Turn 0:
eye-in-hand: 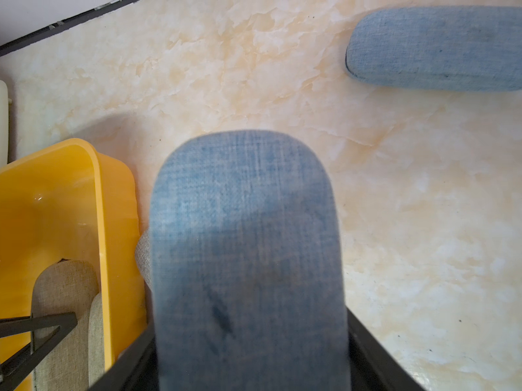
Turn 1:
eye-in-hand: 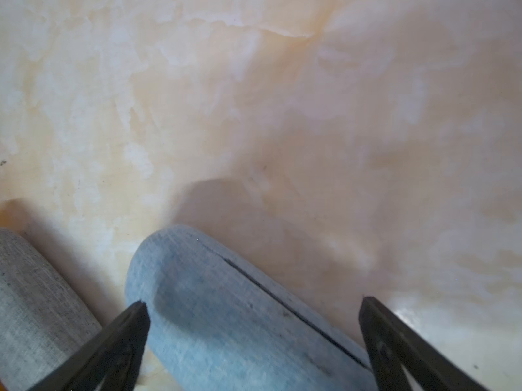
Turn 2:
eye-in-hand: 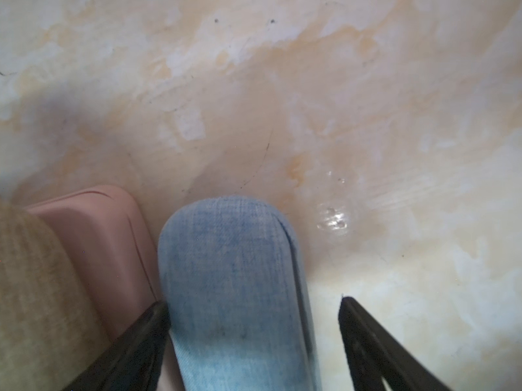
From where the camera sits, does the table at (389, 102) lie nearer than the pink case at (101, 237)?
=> no
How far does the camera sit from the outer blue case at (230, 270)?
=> That's 8.9 cm.
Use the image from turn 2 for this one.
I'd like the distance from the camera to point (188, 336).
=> Around 9.3 cm.
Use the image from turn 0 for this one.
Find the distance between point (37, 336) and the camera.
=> Point (37, 336) sits about 23.6 cm away.
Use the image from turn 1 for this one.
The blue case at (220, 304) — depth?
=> Roughly 10.1 cm.
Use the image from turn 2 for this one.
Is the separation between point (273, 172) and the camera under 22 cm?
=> yes
